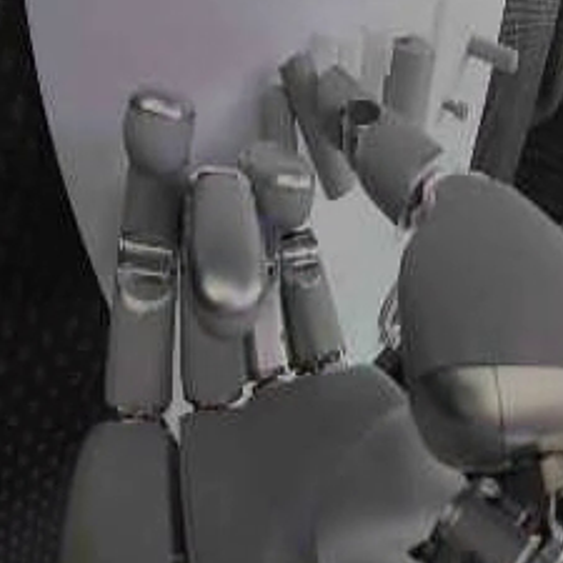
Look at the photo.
The surface at x=241, y=123 vs the surface at x=133, y=81: is the first one nearer the camera? (Y/N)
N.
What depth would a depth sensor at the camera report for the surface at x=56, y=281?
Approximately 12.1 cm.
depth of the surface at x=381, y=329
Looks like 36.0 cm.
